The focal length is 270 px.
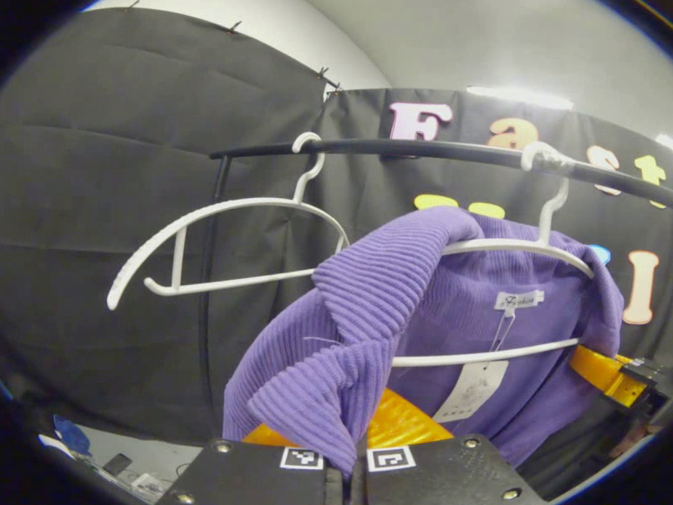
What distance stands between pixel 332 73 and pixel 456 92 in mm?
839

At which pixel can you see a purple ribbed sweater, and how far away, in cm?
[389,293], 10.9 cm

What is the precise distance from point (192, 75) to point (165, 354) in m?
1.259

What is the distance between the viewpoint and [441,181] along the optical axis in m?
0.983

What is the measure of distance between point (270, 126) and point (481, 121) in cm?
97.0

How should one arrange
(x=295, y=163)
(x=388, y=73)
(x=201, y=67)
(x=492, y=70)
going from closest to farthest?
(x=201, y=67)
(x=295, y=163)
(x=492, y=70)
(x=388, y=73)

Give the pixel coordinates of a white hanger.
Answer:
(514, 247)

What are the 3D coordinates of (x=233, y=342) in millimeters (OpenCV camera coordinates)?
(-419, 419, 978)

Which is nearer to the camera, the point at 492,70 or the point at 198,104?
the point at 198,104

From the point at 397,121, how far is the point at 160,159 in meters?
1.039

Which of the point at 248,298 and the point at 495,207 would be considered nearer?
the point at 495,207

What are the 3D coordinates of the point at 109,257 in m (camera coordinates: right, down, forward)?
(-0.737, 0.023, 0.635)

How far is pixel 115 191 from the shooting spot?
628mm

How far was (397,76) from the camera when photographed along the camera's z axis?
2.823 metres

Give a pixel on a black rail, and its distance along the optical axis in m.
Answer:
(439,149), 0.225 m

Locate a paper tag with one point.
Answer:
(472, 389)

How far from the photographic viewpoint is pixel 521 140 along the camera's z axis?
0.849 meters

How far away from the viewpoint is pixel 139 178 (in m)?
0.685

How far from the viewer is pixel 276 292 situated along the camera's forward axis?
111.9 centimetres

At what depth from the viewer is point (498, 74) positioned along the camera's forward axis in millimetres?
2029

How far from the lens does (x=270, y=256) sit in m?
1.115
